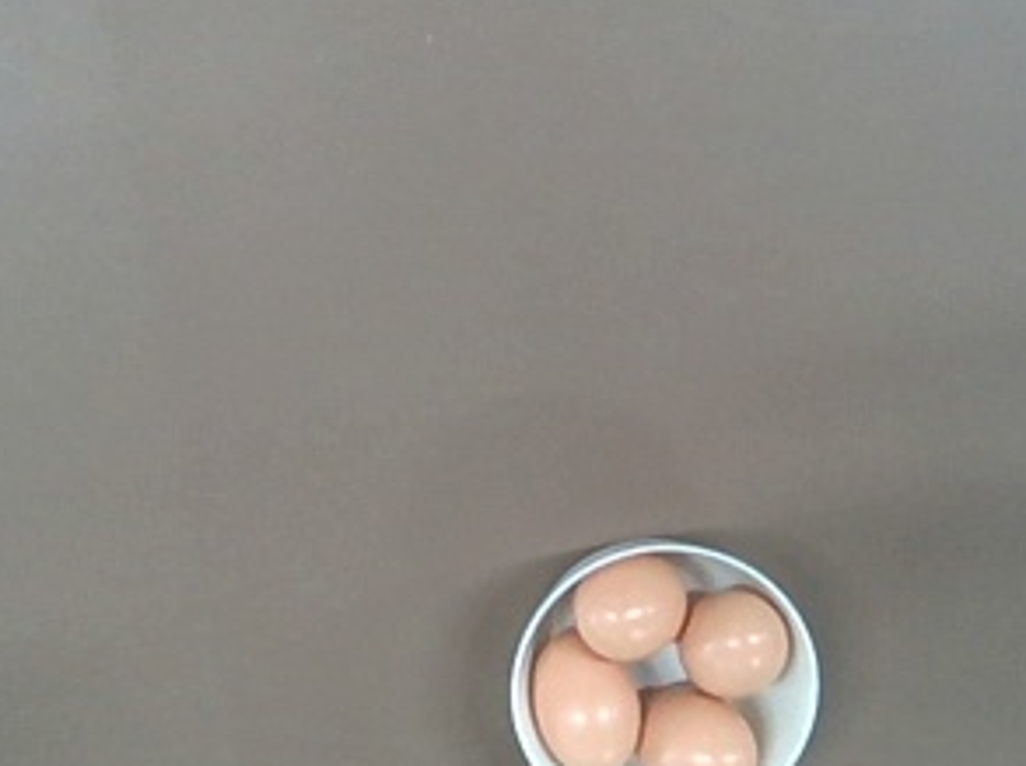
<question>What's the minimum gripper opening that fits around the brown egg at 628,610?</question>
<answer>About 4.2 centimeters, judging by the image.</answer>
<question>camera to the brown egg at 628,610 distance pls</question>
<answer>It's 51.0 centimeters away.</answer>
